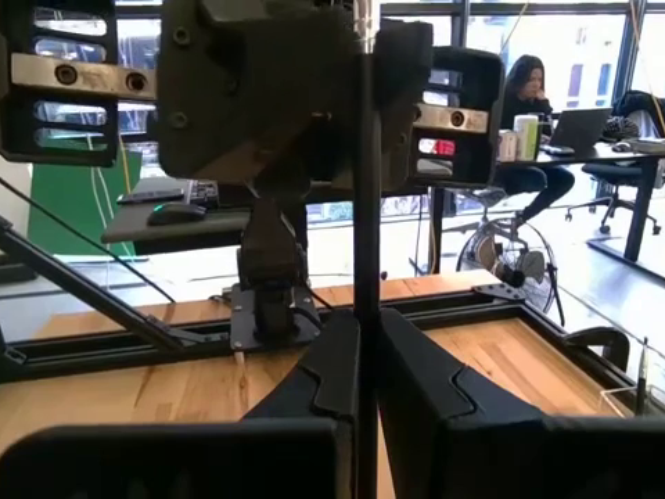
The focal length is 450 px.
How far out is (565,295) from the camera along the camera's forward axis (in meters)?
2.605

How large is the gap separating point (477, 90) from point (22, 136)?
17.2 cm

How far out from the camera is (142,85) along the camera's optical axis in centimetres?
14.6

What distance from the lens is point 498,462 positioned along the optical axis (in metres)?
0.046

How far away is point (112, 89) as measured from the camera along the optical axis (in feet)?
0.471

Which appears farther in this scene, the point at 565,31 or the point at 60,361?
the point at 565,31

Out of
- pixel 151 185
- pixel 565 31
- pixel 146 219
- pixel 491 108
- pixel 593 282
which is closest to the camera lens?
pixel 491 108

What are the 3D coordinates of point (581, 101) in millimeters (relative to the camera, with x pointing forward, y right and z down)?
(3607, 1992, -1183)

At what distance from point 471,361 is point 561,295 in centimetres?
234.0

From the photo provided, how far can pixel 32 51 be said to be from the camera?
0.462 feet

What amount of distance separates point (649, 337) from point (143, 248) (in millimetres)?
2336

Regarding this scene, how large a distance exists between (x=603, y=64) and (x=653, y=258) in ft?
5.304

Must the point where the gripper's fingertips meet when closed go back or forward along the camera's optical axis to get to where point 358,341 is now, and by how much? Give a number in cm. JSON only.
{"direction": "back", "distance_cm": 2.4}

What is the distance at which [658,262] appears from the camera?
9.719 feet

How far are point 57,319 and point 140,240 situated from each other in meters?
0.268

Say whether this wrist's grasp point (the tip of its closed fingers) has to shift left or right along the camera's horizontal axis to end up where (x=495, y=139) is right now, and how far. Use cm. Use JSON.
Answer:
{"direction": "right", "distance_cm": 5.9}

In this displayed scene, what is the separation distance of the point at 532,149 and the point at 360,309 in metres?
2.451

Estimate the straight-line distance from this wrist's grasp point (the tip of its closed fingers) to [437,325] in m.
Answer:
0.572

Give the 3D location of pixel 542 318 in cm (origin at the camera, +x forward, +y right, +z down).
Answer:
(64.4, 30.0, 9.8)

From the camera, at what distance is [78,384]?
1.801ft

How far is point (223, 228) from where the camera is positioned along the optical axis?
93.7cm

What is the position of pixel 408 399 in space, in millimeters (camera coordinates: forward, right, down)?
(74, 12, 25)

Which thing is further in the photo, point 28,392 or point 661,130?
point 661,130

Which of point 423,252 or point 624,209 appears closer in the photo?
point 423,252

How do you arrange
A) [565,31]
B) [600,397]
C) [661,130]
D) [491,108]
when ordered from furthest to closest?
[565,31]
[661,130]
[600,397]
[491,108]

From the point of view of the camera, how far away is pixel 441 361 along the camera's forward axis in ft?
0.252

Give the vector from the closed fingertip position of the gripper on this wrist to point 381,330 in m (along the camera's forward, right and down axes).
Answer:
(-0.016, 0.000, -0.002)
